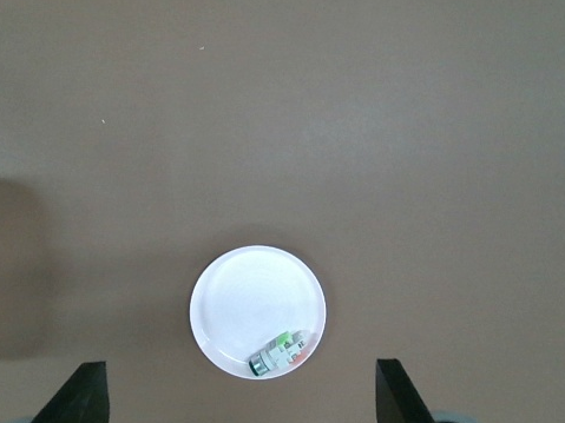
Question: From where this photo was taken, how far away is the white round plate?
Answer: 63.1 cm.

